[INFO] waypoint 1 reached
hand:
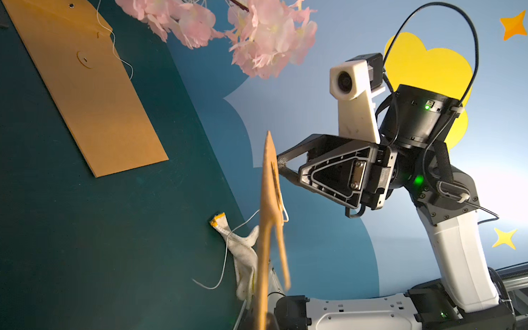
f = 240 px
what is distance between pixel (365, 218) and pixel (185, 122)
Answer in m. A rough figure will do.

0.56

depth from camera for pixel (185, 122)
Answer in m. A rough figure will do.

0.59

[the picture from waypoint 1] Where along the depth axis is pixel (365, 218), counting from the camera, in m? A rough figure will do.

0.70

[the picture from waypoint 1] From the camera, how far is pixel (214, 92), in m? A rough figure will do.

0.70

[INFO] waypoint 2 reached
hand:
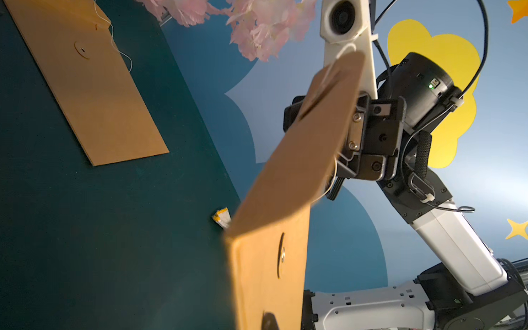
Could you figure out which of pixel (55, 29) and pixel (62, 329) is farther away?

pixel (55, 29)

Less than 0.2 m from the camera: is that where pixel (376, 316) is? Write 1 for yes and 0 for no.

0

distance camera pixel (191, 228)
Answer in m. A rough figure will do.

0.44

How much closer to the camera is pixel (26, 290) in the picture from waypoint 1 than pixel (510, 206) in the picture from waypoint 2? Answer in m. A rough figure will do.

0.42

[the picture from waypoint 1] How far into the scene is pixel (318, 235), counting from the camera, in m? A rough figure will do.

0.74

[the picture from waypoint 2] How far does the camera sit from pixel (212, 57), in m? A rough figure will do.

0.68

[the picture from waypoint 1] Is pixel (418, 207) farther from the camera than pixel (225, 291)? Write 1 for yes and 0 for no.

0

